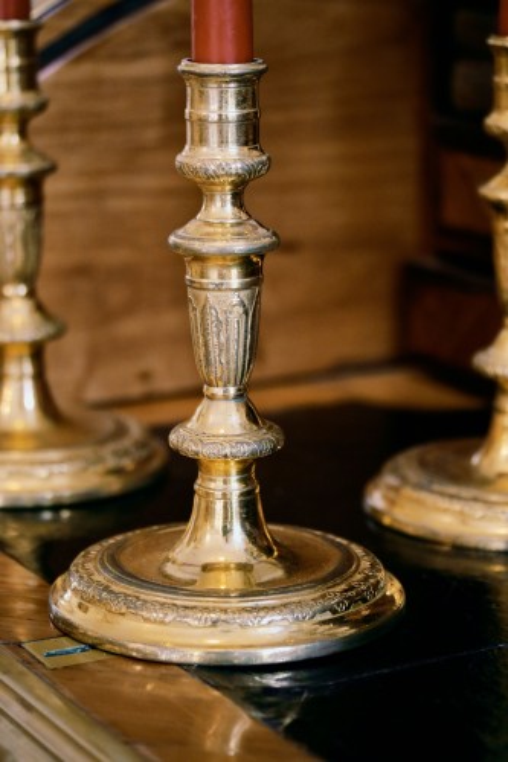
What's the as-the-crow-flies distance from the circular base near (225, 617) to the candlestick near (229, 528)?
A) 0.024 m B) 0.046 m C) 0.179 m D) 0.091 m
B
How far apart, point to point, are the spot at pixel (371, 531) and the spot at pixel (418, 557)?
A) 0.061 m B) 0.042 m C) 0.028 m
B
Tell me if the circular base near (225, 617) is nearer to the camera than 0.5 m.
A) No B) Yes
A
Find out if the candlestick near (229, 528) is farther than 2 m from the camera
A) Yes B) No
B
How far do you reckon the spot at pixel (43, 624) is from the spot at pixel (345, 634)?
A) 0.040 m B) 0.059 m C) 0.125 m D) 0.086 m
C
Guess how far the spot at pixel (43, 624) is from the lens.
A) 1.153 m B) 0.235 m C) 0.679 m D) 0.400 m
A
